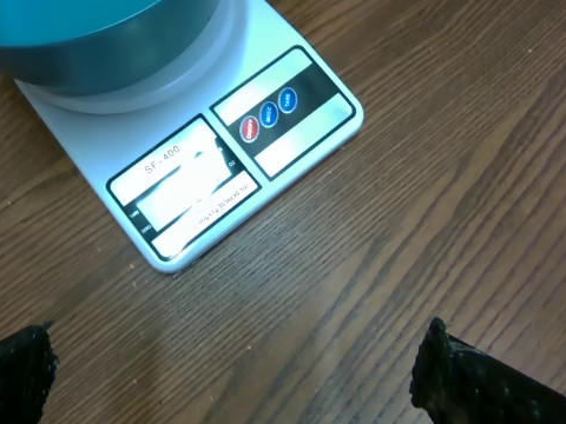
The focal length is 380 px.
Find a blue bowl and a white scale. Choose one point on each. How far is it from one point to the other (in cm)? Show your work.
Blue bowl: pixel (76, 46), depth ≈ 14.4 cm
White scale: pixel (190, 145), depth ≈ 21.5 cm
Offset across the image ≈ 4.2 cm
Depth offset = 21.5 - 14.4 = 7.1 cm
Straight-line distance = sqrt(offset across the image^2 + depth offset^2) = sqrt(4.2^2 + 7.1^2) = 8.2 cm
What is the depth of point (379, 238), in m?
0.22
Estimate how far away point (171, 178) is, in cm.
21.2
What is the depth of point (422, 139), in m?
0.23
